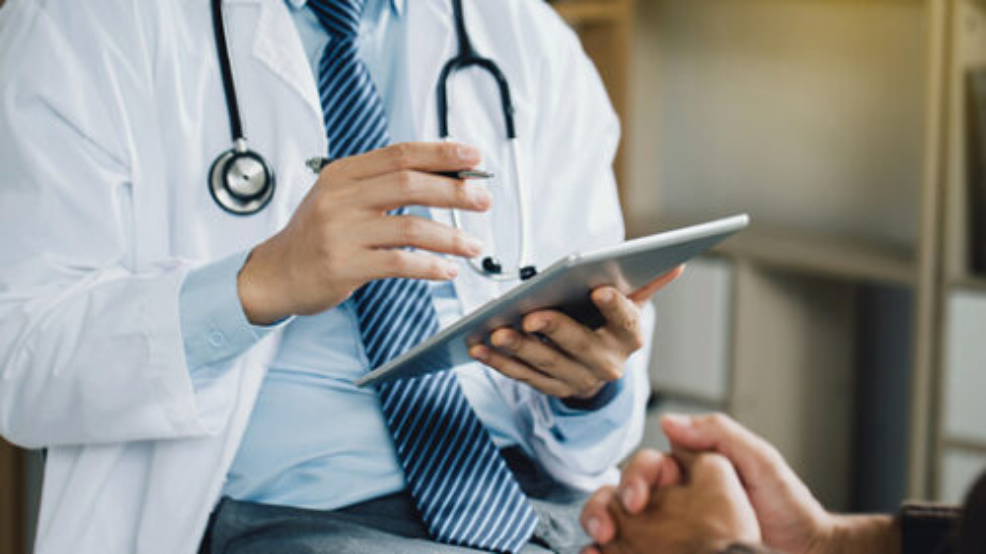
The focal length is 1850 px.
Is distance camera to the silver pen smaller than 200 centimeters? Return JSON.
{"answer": true}

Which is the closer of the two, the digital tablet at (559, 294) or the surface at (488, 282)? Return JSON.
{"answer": "digital tablet at (559, 294)"}

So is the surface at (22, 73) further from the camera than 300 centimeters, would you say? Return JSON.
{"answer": false}

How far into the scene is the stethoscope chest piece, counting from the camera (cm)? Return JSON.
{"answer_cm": 120.8}

